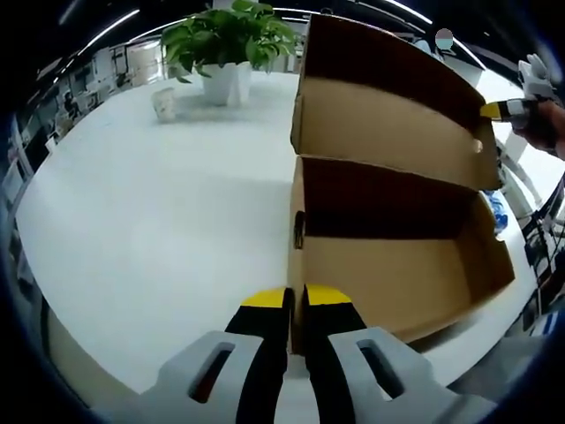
Which one is less deep in the scene, the white table @ column 159, row 221 or the spot at pixel column 180, row 295?
Answer:
spot at pixel column 180, row 295
Please report the distance between the lens and the brown cardboard shoe box @ column 397, row 274. Give it in centimeters.
Answer:
18.5
is the spot at pixel column 221, row 322 closer than 40 cm to the camera
Answer:
Yes
Which of these two is further from the camera: the spot at pixel column 293, row 74, the spot at pixel column 199, row 269?
Answer:
spot at pixel column 293, row 74
between the spot at pixel column 269, row 189 and the spot at pixel column 162, row 248 which is further from camera
Answer:
spot at pixel column 269, row 189
Does the spot at pixel column 421, row 203 sit beyond the 50 cm mark from the camera?
Answer:
No
